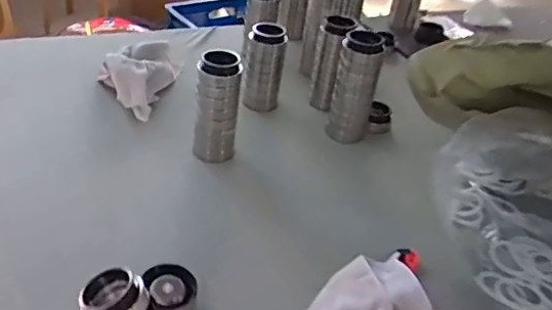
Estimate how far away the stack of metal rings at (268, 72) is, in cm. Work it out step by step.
Endpoints: (270, 22), (256, 111)
Real span: about 16.9 cm
Span in pixels = sqrt((270 - 256)^2 + (111 - 22)^2) = 90 px
Focal length: about 580 px
Distance = focal length * real span / span in pixels = 580 * 16.9 / 90 = 108.9 cm
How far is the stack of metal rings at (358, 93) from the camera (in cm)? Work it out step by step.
Endpoints: (367, 29), (344, 144)
Real span: about 20.2 cm
Span in pixels = sqrt((367 - 344)^2 + (144 - 29)^2) = 117 px
Distance = focal length * real span / span in pixels = 580 * 20.2 / 117 = 100.1 cm
